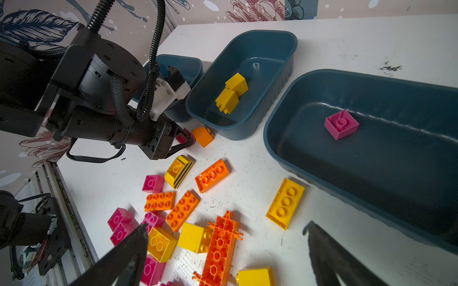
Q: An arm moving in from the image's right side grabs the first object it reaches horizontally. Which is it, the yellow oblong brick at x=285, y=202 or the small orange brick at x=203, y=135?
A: The yellow oblong brick
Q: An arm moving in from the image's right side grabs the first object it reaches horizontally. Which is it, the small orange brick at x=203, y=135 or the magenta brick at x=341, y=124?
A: The magenta brick
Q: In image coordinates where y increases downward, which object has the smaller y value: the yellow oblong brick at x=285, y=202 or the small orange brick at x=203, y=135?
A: The small orange brick
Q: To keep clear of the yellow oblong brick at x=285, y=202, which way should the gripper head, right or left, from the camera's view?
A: Left
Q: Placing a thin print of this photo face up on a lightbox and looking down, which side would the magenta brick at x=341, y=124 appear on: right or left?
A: Right
